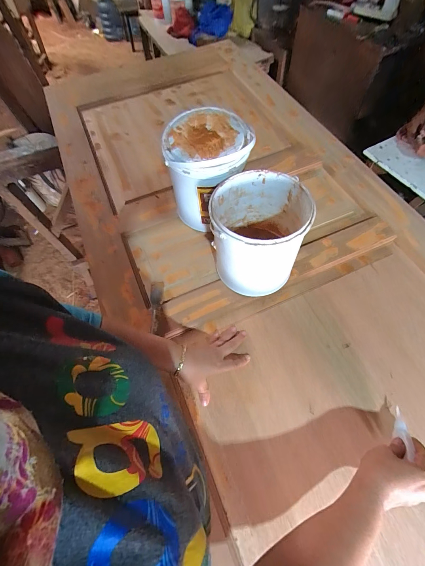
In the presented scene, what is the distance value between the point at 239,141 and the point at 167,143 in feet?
0.474

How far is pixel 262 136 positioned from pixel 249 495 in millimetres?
912

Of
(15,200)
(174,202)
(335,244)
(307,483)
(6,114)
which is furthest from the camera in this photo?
(6,114)

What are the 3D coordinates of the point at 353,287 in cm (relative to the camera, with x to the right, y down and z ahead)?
(32.3, 0.9, 58.4)

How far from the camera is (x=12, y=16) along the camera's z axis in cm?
177.7

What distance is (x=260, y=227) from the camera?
0.605 m

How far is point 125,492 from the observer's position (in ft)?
0.612

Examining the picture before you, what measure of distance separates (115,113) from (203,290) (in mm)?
791

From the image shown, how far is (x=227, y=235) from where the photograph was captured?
422 mm

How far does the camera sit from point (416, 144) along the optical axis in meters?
1.031

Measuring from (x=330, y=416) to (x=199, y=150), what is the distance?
555 mm

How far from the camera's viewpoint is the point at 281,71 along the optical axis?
1.720m

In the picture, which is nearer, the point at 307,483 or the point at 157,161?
the point at 307,483

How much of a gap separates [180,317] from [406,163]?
1.156 metres

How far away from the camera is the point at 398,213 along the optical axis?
26.67 inches

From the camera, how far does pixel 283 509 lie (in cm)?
40.9

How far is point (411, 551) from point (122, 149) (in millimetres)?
1103

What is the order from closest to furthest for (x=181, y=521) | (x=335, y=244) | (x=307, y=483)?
(x=181, y=521) < (x=307, y=483) < (x=335, y=244)

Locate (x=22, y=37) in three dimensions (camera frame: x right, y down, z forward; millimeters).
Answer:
(-1376, -1776, 1850)

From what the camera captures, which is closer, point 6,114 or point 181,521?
point 181,521

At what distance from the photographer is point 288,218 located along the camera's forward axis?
551mm

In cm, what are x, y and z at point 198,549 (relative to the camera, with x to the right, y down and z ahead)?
(-1.1, 20.7, 19.8)

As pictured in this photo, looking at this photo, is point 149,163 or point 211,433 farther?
point 149,163
